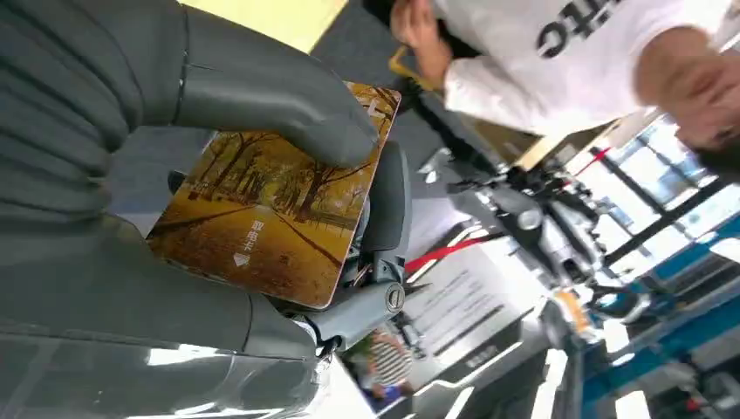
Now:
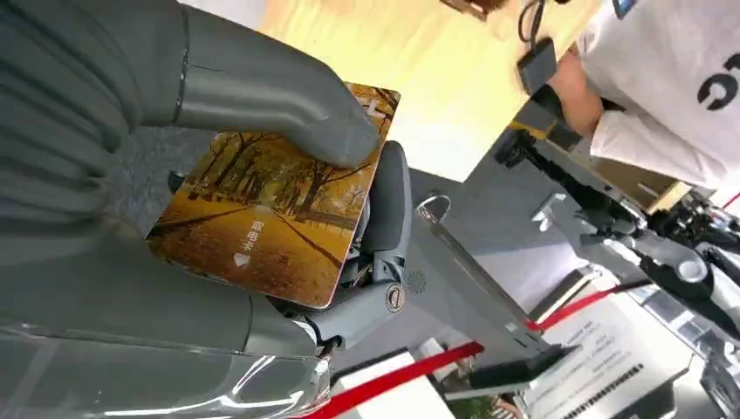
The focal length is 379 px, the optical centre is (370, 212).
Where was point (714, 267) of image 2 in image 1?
[546, 217]
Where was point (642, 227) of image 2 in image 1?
[500, 179]
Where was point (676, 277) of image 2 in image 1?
[517, 224]
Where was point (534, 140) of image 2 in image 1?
[420, 90]
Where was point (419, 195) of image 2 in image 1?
hidden
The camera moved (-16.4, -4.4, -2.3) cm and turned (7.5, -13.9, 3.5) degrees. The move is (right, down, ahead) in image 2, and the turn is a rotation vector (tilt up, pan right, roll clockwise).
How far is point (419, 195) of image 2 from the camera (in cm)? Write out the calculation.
Same point in image 1: hidden, so can't triangulate
Estimated depth ~ 219.8 cm
